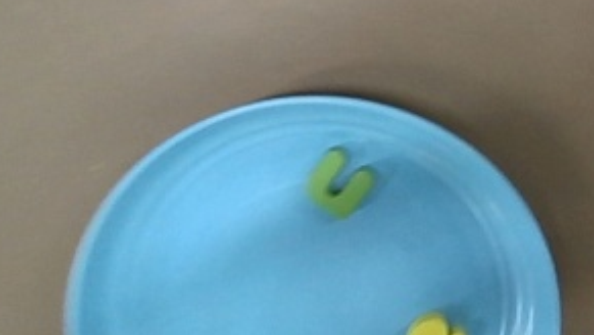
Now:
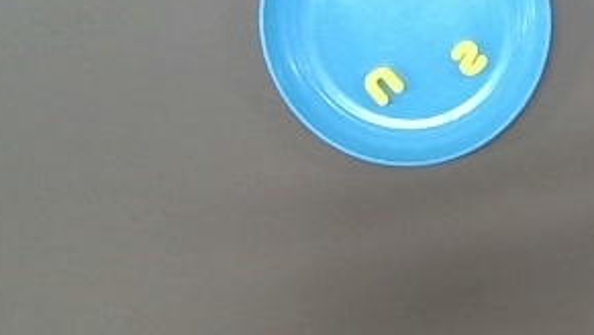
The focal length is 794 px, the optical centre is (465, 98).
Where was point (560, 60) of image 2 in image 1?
[578, 300]
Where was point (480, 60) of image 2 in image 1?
out of view
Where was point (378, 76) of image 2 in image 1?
out of view
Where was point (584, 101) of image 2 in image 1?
out of view
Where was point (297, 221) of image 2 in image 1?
out of view
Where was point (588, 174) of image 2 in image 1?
out of view
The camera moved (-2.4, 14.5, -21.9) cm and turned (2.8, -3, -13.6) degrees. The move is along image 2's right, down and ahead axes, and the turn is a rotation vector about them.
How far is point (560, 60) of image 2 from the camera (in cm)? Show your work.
Match in image 1: (578, 300)
Lens distortion: small
Without the rotation = (578, 300) rotated by (-2.8, 3, 13.6) degrees = (566, 370)
Disparity in y = 370 - 60 = 310 px
Pixels from centre = 370 - 98 = 272 px
Depth = (focal length · move down - pixels from centre · move ahead) / disparity = (794 · 14.5 - 272 · (-21.9)) / 310 = (11513 - (-5956.8)) / 310 = 17469.8 / 310 = 56.4 cm
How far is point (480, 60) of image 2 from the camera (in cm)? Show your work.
Match in image 1: out of view, so can't triangulate
Depth by eye ≈ 55.3 cm
